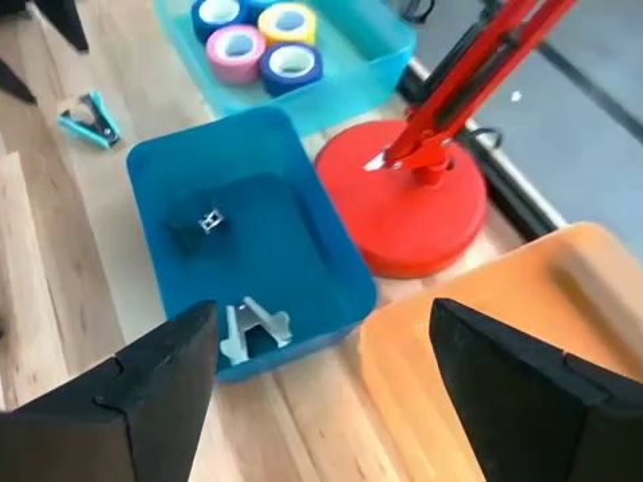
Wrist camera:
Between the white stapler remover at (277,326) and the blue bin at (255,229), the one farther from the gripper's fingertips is the blue bin.
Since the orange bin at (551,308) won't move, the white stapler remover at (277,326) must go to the right in the image to meet it.
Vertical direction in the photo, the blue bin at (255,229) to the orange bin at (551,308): down.
